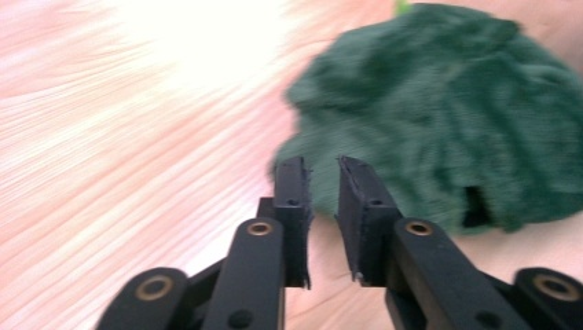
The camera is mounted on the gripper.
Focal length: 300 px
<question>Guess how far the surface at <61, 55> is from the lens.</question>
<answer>The depth is 8.8 in.</answer>
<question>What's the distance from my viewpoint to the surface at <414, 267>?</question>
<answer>Roughly 2.4 in from the viewpoint.</answer>
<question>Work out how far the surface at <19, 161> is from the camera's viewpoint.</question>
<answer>I'd say 7.1 in.</answer>
